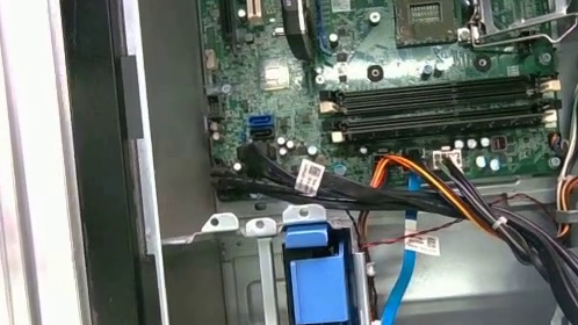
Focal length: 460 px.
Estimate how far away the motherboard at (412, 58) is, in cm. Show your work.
Physical size ≈ 24.7 cm
Endpoints: (203, 58), (555, 58)
Apparent size = 555 - 203 = 352 px
Distance = focal length × physical size / apparent size = 460 × 24.7 / 352 = 32.3 cm
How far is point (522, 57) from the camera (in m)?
0.322
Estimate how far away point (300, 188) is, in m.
0.264
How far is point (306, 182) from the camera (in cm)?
25.9
